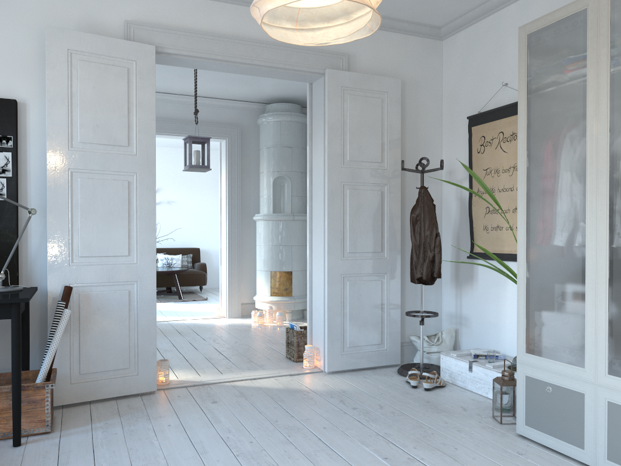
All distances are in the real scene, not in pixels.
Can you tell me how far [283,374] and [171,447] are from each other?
149 centimetres

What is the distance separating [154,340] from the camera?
3.63 meters

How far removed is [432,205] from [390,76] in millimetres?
1185

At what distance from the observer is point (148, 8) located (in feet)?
12.0

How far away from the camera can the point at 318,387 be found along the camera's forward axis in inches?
150

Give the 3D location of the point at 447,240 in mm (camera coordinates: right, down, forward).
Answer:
(1168, -20, 4592)

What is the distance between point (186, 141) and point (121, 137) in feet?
5.68

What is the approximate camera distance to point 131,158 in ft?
11.6

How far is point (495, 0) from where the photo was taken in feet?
12.9

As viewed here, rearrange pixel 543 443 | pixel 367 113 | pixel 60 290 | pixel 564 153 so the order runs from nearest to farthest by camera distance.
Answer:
pixel 543 443, pixel 60 290, pixel 367 113, pixel 564 153

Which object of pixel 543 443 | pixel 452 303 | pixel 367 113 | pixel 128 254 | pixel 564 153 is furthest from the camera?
pixel 564 153

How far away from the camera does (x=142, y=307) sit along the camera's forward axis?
3585 mm

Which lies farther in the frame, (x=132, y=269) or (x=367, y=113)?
(x=367, y=113)

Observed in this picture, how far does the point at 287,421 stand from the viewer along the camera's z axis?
311cm

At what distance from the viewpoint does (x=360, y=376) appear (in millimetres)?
4093

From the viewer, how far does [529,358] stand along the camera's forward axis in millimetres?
2797

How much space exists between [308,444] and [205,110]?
5.10 m

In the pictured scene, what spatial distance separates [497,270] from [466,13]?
215cm

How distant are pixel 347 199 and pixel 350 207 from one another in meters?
0.06

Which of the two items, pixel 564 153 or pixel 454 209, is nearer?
pixel 454 209

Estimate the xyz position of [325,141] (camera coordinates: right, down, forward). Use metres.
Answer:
(0.11, -0.78, 4.14)

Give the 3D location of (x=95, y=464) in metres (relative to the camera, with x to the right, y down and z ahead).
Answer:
(-1.01, 1.04, 2.52)

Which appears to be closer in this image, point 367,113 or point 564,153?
point 367,113
